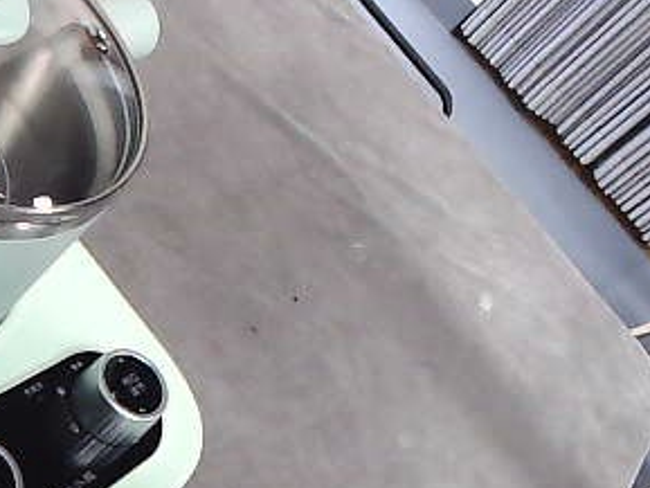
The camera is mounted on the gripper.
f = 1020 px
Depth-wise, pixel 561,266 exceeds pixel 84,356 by 0.52 m.
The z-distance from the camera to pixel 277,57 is 0.80 m.
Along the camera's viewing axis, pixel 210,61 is 0.73 m out.
